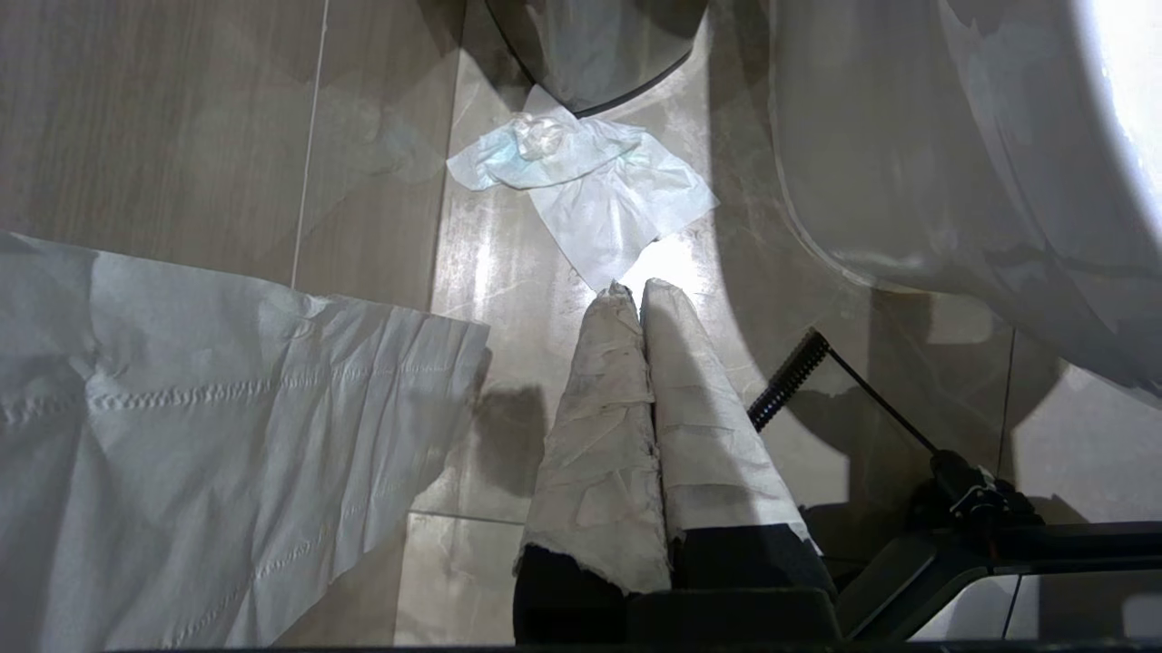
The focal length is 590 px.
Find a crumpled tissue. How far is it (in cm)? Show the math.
Location: (589, 178)
Opposite edges: (508, 122), (658, 240)
Size in pixels = √((658 − 508)² + (240 − 122)²) = 191 px
Actual size ≈ 19.9 cm
Distance from the camera = focal length × actual size / size in pixels = 590 × 19.9 / 191 = 61.5 cm
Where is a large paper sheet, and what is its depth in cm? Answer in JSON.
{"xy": [209, 436], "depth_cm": 11.9}
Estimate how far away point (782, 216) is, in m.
0.623
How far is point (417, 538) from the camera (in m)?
0.623
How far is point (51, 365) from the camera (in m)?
0.082
